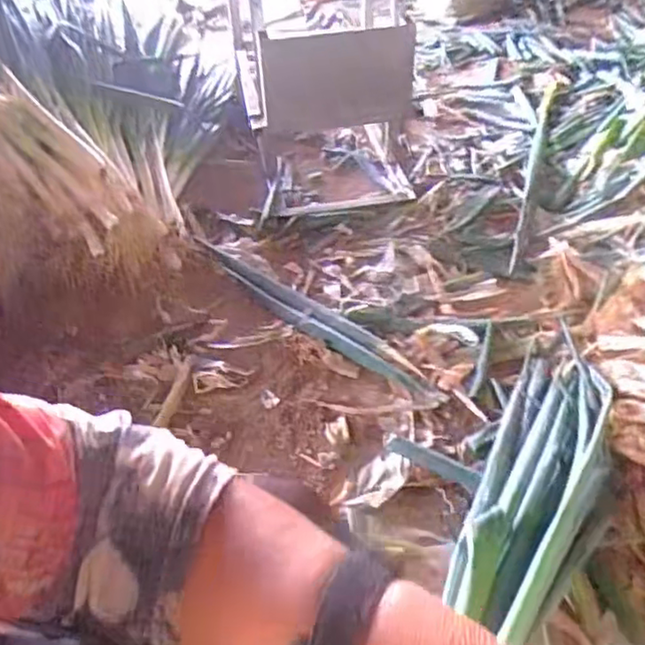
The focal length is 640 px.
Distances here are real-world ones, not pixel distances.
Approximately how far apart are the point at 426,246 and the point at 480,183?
0.893 ft

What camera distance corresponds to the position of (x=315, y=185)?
145.8cm

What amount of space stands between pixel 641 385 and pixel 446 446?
0.894ft

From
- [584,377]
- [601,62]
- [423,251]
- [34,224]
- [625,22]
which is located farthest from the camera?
[625,22]

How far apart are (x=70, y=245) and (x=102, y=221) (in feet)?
0.23

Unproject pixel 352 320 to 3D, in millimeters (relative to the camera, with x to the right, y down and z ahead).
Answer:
(52, -4, 1114)

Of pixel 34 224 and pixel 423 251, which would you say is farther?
pixel 423 251

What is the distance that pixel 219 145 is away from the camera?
5.214 ft

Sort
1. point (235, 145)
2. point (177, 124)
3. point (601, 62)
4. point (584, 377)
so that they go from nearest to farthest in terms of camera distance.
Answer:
point (584, 377) → point (177, 124) → point (235, 145) → point (601, 62)

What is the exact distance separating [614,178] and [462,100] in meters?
0.62

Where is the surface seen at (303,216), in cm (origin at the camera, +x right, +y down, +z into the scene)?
(-4.0, -22.4, 134.1)

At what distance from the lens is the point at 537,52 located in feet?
6.48

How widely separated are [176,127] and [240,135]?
0.20 m

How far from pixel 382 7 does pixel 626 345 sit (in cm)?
192.0

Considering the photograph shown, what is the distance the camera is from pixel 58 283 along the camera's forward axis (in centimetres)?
106.9

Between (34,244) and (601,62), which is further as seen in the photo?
(601,62)

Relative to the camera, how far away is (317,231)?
51.50 inches

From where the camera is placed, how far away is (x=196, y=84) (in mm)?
1644

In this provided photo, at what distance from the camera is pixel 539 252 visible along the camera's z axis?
1215mm

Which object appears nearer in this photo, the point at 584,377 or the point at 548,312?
the point at 584,377

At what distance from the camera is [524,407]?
93.7cm

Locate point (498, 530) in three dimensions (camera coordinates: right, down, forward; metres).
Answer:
(0.186, 0.220, 0.673)

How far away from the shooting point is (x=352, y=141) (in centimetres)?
154.2
